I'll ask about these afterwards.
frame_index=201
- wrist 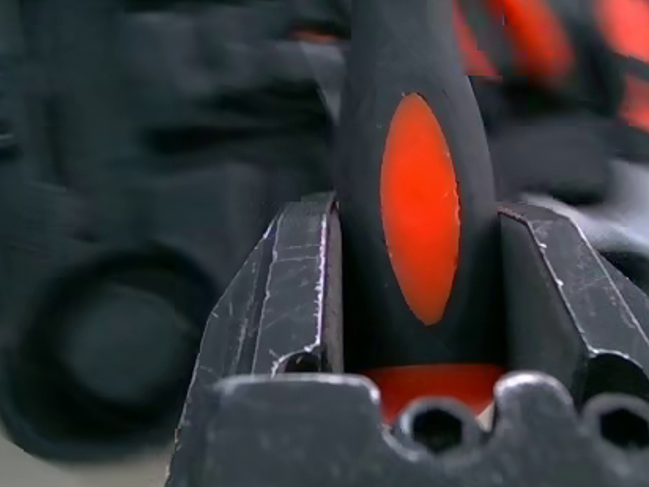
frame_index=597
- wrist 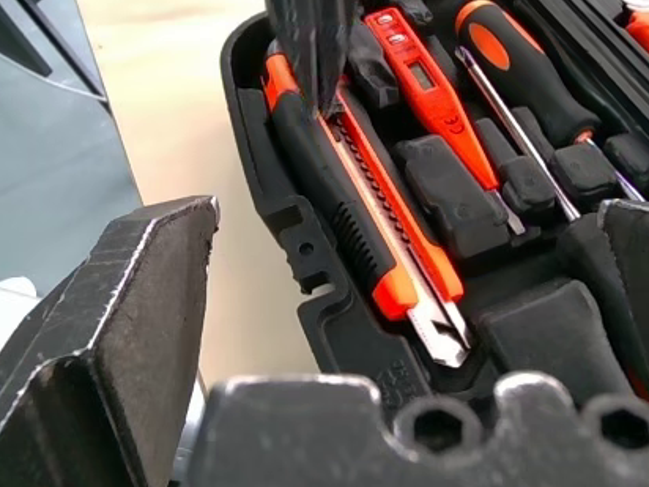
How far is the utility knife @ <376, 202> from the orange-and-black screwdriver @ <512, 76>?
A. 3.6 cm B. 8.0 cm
B.
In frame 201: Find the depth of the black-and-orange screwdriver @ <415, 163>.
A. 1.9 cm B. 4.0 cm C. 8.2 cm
C.
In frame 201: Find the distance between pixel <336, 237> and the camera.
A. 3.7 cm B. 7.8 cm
B.
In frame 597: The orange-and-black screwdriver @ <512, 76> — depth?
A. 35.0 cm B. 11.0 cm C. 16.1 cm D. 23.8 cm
D.
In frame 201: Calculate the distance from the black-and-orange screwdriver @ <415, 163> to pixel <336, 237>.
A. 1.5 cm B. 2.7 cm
A.
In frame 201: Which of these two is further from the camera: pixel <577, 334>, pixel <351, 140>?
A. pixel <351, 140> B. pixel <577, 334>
A.
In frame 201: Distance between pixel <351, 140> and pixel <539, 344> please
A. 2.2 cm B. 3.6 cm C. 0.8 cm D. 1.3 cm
B.
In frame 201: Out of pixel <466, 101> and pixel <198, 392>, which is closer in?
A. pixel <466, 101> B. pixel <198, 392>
B.
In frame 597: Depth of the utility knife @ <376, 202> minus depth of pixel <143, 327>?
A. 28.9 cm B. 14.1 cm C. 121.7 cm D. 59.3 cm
B.
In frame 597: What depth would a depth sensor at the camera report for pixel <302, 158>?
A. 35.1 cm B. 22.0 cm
B.
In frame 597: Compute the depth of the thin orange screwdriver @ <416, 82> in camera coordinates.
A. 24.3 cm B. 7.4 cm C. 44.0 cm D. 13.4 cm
A.
